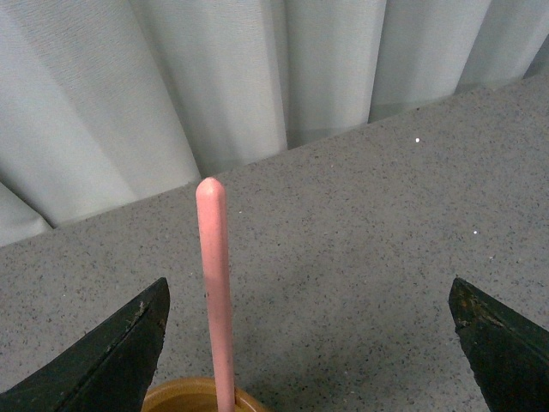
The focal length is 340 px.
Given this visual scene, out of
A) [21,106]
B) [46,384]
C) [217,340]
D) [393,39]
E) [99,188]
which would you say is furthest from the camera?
[393,39]

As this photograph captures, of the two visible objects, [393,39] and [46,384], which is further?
[393,39]

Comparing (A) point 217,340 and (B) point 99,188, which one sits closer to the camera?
(A) point 217,340

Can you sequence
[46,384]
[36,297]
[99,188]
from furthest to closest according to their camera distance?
[99,188], [36,297], [46,384]

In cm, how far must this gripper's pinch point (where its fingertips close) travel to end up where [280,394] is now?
19.1

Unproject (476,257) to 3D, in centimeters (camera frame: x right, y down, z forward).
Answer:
(17.9, 4.3, 30.1)

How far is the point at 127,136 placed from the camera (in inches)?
12.10

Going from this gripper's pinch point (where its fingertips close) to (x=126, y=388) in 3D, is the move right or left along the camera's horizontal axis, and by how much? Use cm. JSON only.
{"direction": "left", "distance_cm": 4.1}

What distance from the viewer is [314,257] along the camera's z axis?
1.036 ft

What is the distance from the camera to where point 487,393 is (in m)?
0.09

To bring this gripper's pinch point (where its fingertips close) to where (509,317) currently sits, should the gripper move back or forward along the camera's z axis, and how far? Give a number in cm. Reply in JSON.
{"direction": "back", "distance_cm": 2.0}

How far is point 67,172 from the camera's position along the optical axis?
1.093ft

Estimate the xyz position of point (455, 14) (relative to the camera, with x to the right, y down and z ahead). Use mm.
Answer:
(191, -207, 358)

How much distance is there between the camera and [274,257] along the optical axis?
0.32 meters

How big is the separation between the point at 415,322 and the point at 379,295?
0.112ft

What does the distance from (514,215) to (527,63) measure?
267 millimetres

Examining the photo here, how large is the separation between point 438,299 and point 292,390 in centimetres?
14.0

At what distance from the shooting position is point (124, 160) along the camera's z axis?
0.33 m

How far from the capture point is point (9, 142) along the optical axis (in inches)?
11.69

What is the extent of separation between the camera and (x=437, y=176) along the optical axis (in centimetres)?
35.8

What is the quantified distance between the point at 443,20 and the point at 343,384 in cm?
38.0

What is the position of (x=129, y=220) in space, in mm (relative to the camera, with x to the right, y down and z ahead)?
(-153, 11, 358)

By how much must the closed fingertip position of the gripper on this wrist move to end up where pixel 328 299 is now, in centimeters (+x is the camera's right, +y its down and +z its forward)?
(3.8, 5.4, 19.2)

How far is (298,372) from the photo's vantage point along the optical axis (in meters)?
0.26

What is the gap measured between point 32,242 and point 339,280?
0.32 m

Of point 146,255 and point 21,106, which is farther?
point 146,255

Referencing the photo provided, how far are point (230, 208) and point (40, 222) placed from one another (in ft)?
0.67
